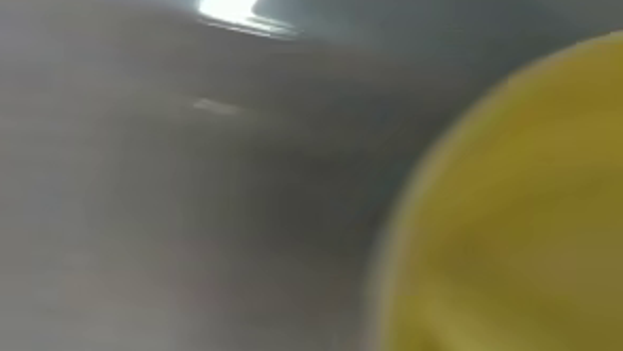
Do you think point (x=607, y=343) or point (x=126, y=22) is closer to the camera?
[A] point (x=607, y=343)
[B] point (x=126, y=22)
A
Estimate depth: point (x=611, y=190).
[A] 0.18 m
[B] 0.12 m
[C] 0.27 m
[D] 0.40 m
A
How far back from the lens is point (x=526, y=28)?
[A] 0.21 m
[B] 0.11 m
[C] 0.72 m
[D] 0.38 m
A
